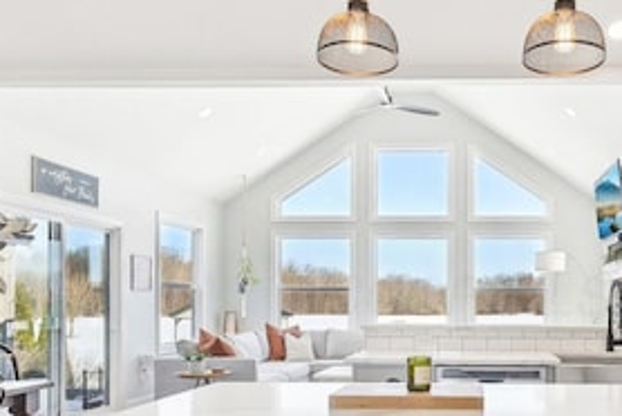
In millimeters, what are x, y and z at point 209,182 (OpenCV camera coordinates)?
(-1167, -281, 9905)

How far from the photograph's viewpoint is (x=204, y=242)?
10.3 meters

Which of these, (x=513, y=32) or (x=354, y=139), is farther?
(x=354, y=139)

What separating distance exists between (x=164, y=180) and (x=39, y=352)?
291cm

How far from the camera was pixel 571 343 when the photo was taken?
4.42 meters

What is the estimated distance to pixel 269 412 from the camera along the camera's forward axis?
2.07 metres

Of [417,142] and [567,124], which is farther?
[417,142]

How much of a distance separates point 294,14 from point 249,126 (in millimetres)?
4031

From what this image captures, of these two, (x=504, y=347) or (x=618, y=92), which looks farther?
(x=618, y=92)

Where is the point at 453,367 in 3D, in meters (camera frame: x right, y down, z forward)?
(0.75, 0.85, 4.04)

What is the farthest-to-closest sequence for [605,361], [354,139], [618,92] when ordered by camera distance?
[354,139]
[618,92]
[605,361]

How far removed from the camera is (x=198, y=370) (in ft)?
21.9

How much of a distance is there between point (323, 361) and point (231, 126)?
8.91 ft

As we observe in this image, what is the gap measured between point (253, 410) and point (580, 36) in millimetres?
1420

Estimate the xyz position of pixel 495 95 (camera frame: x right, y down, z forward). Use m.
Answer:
(1.90, -1.16, 7.96)

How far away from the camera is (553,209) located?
31.4 feet

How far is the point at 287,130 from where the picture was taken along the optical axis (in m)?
9.37

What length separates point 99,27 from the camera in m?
4.99

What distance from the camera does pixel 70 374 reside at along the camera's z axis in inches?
282

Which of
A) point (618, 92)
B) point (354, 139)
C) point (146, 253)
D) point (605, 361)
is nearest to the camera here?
point (605, 361)

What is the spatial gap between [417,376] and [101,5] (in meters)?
3.37

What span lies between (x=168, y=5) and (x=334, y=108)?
15.5 ft

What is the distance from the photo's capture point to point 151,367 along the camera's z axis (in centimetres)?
816
